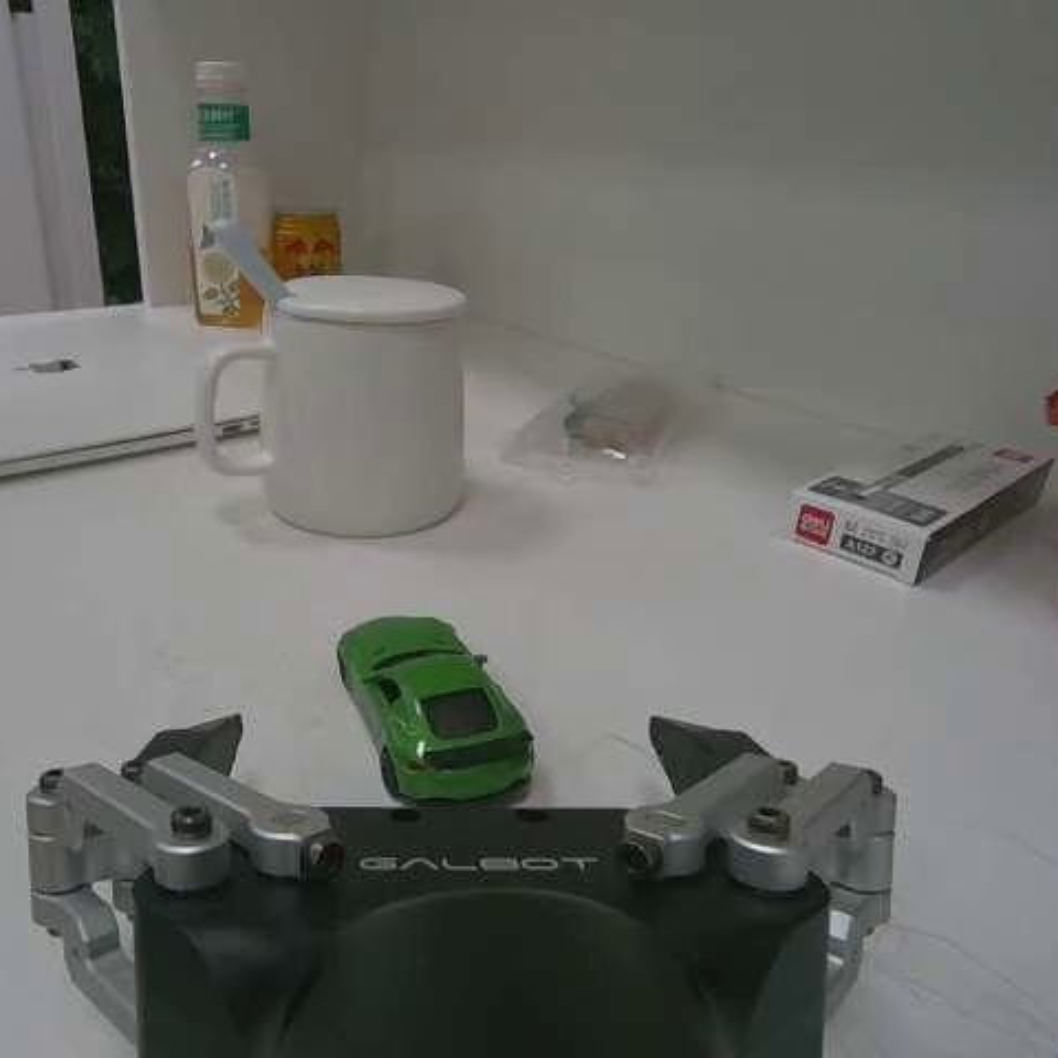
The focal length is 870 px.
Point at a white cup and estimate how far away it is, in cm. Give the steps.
Location: (362, 406)
Edges: (263, 406), (463, 406)
Size in the image = 463 − 263 = 200 px
Physical size ≈ 8.5 cm
Distance = focal length × physical size ÷ size in the image = 870 × 8.5 ÷ 200 = 37.0 cm
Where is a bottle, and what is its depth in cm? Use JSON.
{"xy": [223, 197], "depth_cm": 69.6}
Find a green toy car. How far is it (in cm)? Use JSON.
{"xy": [437, 706], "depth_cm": 22.7}
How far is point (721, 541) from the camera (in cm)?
37.5
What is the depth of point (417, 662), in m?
0.24
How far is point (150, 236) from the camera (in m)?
0.79
